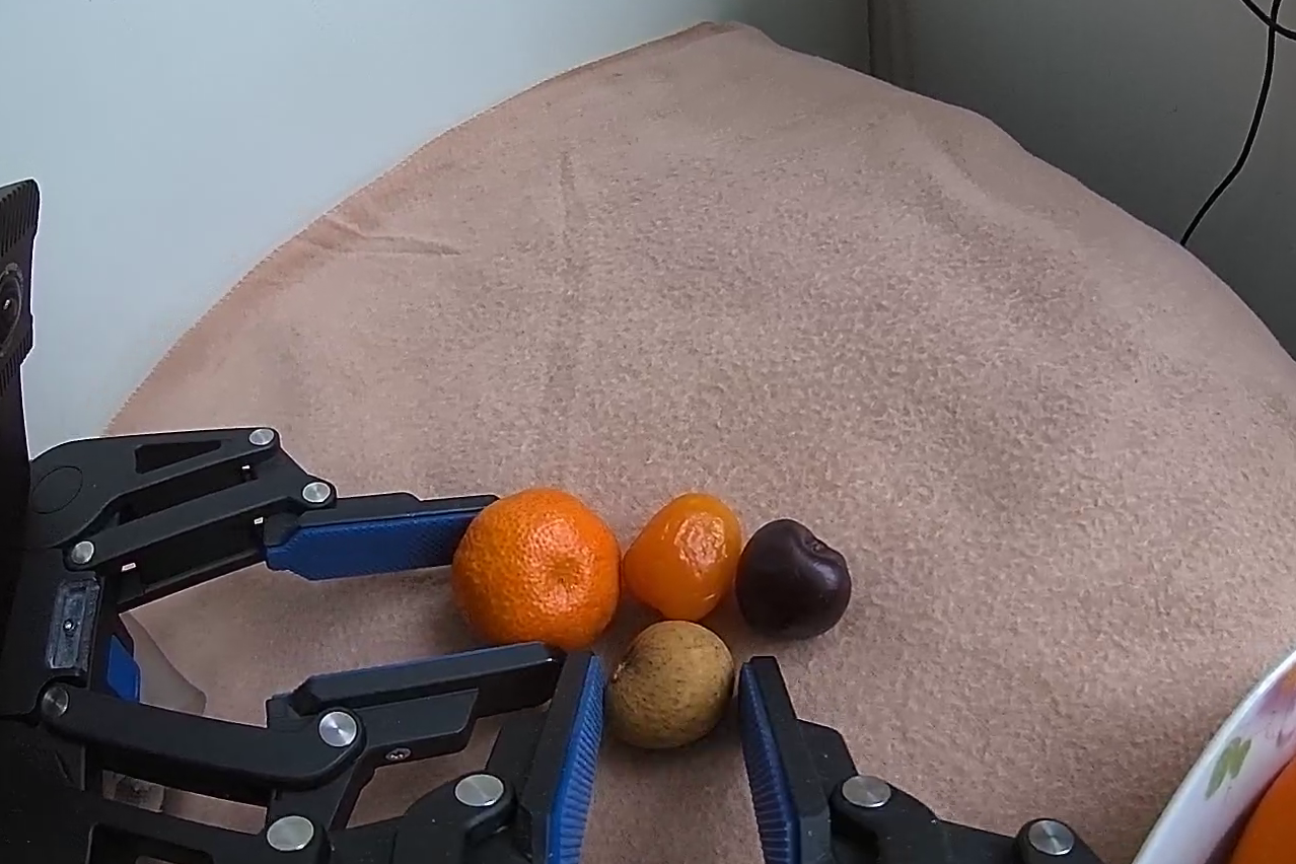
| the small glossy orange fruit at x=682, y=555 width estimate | 0.9 inches. |
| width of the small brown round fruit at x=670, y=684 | 0.9 inches. |
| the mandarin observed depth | 4.8 inches. |
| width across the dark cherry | 0.9 inches. |
